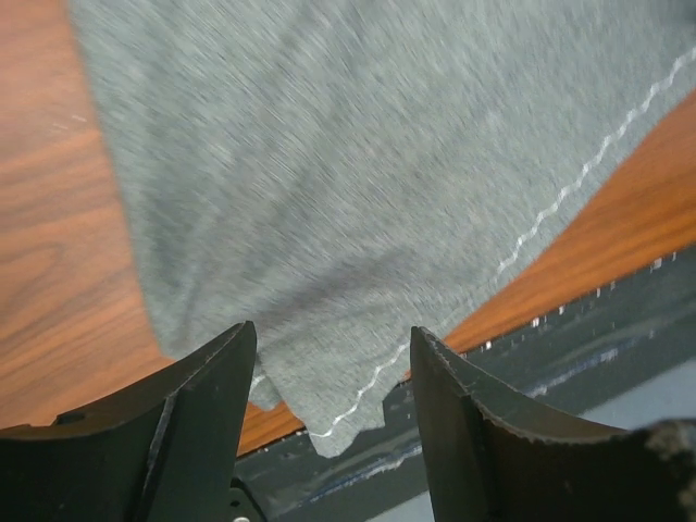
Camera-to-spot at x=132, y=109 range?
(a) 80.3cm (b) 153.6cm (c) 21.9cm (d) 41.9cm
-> c
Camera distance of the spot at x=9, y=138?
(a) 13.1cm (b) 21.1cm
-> b
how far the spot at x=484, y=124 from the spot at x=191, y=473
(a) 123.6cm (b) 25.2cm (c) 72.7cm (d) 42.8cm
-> b
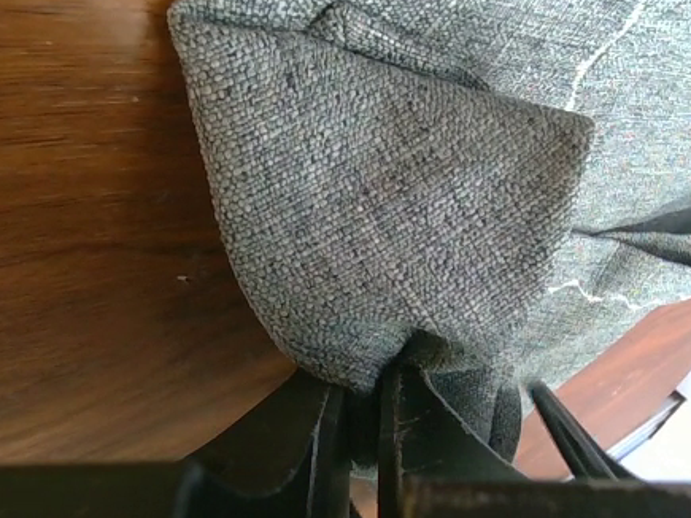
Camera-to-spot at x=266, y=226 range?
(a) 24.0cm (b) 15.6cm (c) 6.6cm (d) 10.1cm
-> d
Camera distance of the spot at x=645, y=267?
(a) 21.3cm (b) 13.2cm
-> a
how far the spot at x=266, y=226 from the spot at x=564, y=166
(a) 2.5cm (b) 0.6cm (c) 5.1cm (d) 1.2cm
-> c
